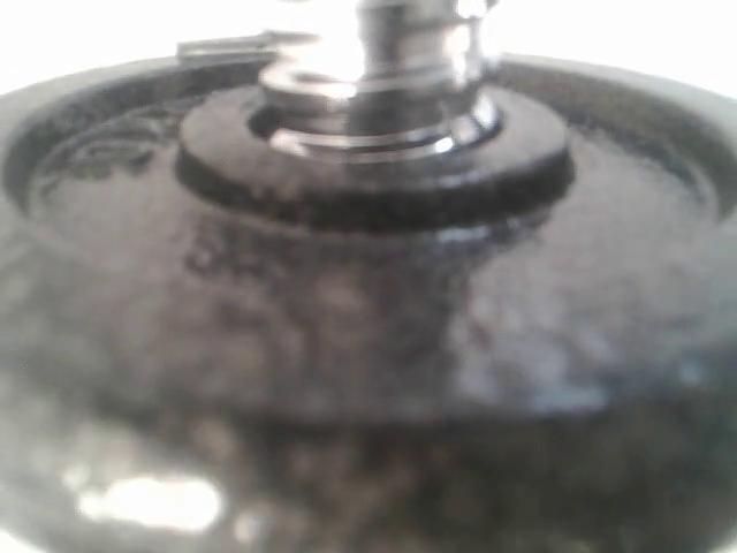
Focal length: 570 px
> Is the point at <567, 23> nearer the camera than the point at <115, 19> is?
No.
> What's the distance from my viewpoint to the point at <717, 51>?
216 mm.
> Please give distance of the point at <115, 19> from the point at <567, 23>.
148 mm.
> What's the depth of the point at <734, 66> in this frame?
218 mm.
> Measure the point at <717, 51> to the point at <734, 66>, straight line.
9 mm.
